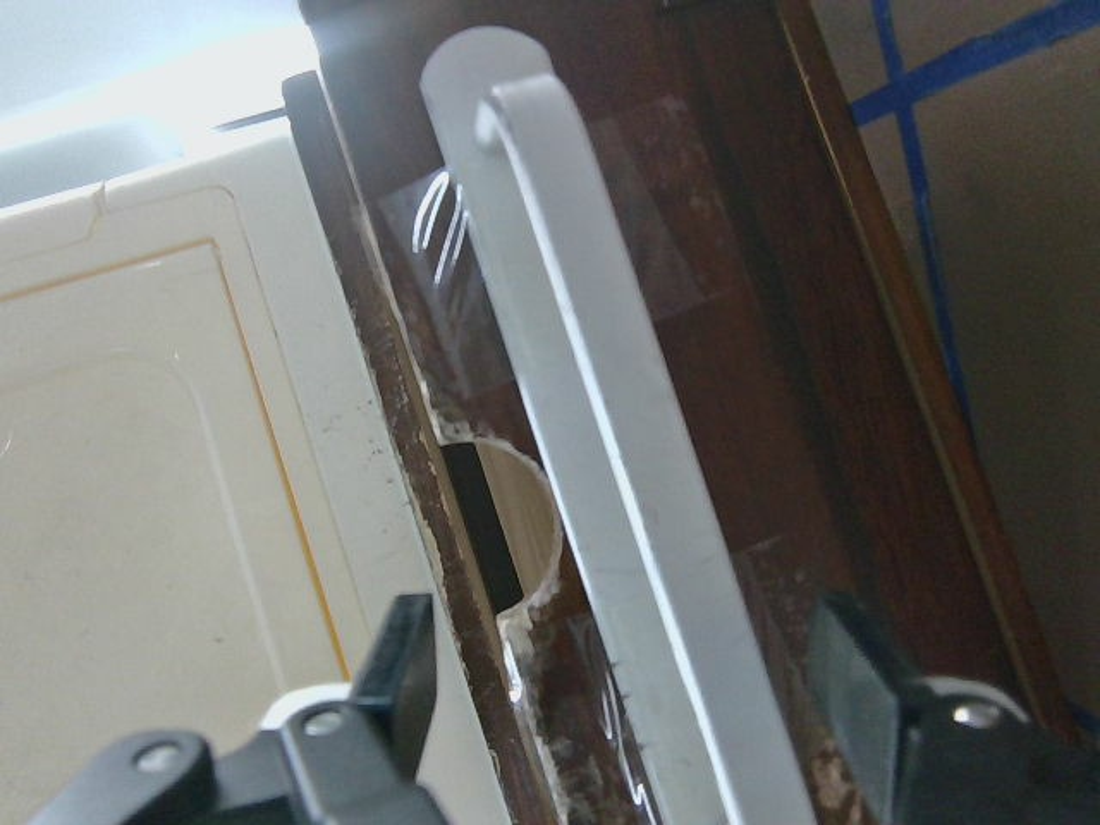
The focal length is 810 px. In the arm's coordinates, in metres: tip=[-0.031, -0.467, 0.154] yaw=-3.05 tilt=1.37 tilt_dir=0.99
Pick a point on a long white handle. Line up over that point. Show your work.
Long white handle: at (506, 119)
Spot straight below the gripper: (629, 601)
Gap right in the picture: about -0.078 m
Gap up in the picture: about 0.054 m
Picture right, in the arm's axes = (cos(yaw), sin(yaw)) = (cos(-3.05), sin(-3.05)) = (-0.996, -0.091)
Picture up, in the arm's axes = (-sin(yaw), cos(yaw)) = (0.091, -0.996)
Move = gap right * picture right + gap up * picture up = -0.078 * (-0.996, -0.091) + 0.054 * (0.091, -0.996) = (0.083, -0.047) m
Goal = tip + move = (-0.031, -0.467) + (0.083, -0.047) = (0.052, -0.514) m
Distance to move = sqrt(0.083^2 + (-0.047)^2) = 0.095 m
Lined up already (within 0.02 m)? 0.095 >= 0.02, so no
